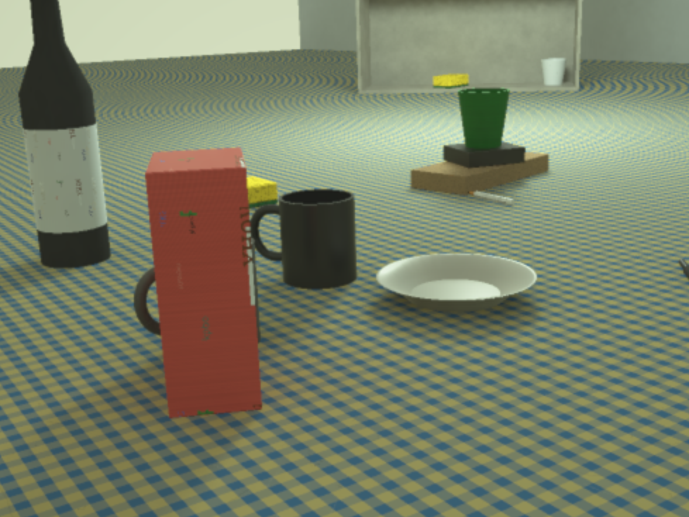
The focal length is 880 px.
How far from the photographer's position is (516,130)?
1.87m

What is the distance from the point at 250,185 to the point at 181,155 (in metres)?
0.61

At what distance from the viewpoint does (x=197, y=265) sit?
1.870ft

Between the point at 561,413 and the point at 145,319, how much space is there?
0.32 meters

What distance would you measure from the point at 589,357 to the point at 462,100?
0.72 meters

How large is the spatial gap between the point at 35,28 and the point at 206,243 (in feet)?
1.56

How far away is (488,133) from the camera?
1.32m

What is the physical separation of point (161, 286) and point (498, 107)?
0.85 meters

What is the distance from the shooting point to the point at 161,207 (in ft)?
1.83

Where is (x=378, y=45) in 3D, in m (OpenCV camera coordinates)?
(0.111, -0.697, 2.897)

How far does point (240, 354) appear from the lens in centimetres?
59.1

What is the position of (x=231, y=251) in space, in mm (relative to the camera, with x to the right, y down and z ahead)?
(-73, -5, 571)

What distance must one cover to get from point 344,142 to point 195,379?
1235 millimetres

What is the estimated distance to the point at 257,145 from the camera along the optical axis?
178.4cm

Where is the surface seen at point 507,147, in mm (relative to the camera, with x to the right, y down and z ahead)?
(247, -168, 1334)

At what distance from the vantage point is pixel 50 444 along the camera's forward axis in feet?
1.85

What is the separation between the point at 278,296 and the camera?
84.2 centimetres

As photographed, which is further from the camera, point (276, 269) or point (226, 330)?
point (276, 269)

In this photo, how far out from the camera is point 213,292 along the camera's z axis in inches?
22.69
